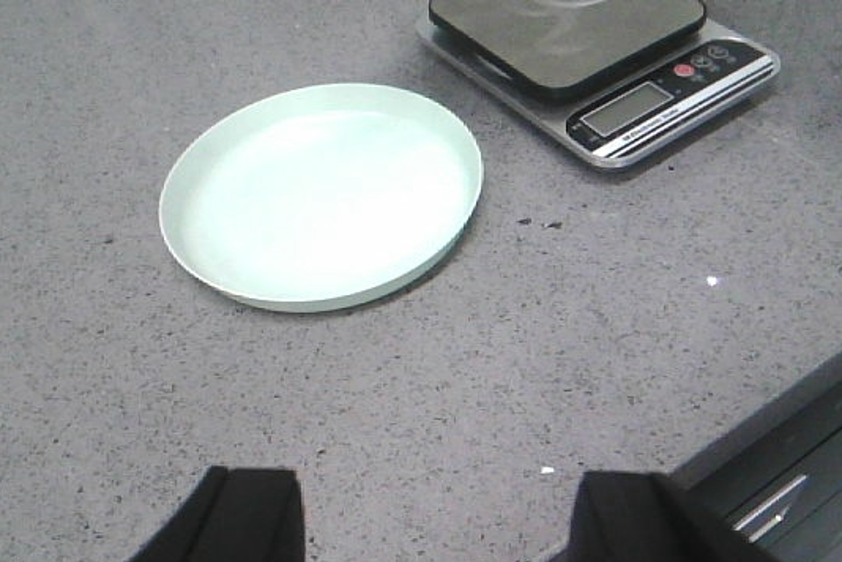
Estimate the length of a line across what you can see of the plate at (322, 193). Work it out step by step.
Physical size ≈ 18.1 cm
Opposite edges: (158, 219), (483, 178)
Apparent size = √((483 - 158)² + (219 - 178)²) = 328 px
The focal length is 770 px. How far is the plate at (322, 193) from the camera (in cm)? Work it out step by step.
Depth = focal length × physical size / apparent size = 770 × 18.1 / 328 = 42.5 cm
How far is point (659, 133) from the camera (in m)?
0.437
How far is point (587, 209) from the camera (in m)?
0.433
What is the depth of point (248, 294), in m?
0.388
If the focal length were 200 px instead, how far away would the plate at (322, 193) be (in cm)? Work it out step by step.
Depth = focal length × physical size / apparent size = 200 × 18.1 / 328 = 11.0 cm
